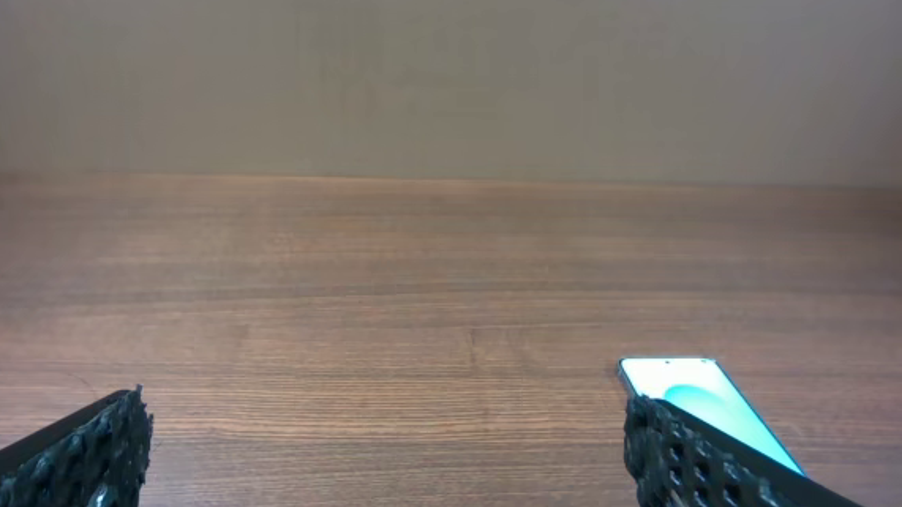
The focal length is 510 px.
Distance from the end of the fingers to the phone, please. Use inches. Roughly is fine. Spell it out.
twelve inches
